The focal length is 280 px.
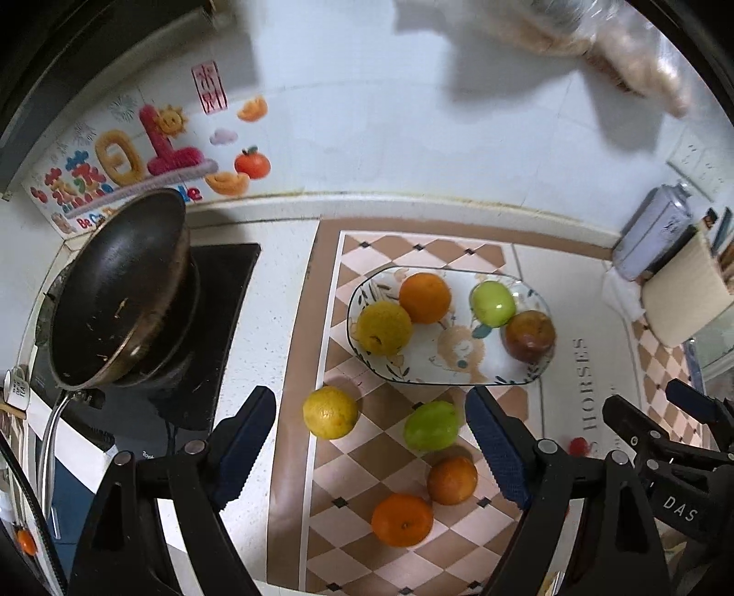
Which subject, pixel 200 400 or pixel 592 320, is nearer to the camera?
pixel 200 400

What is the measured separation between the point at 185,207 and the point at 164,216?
89 mm

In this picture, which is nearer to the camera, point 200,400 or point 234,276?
point 200,400

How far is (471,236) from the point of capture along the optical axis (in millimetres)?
432

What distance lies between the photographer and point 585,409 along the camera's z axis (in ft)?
0.954

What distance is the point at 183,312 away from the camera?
0.985 ft

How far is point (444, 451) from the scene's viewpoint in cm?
28.5

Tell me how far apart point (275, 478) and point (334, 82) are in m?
0.476

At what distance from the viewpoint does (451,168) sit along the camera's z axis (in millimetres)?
365

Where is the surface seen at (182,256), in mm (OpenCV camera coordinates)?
(-210, -63, 264)

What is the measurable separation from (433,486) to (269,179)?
1.561 feet

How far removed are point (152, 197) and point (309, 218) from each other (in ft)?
0.891

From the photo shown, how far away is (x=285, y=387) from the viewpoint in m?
0.324

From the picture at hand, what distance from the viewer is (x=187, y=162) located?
0.347 m

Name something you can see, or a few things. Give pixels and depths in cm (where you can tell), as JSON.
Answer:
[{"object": "dark wok", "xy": [119, 288]}, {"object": "reddish-brown apple", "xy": [529, 335], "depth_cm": 28.3}, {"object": "oval patterned plate", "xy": [458, 374], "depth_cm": 31.2}, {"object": "yellow citrus", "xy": [384, 328], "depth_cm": 29.0}, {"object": "green apple", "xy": [493, 303], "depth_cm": 31.4}, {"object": "black stove", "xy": [220, 293], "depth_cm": 38.7}]

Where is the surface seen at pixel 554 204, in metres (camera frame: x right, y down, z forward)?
(0.323, -0.186, 0.385)

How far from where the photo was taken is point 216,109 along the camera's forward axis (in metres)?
0.273
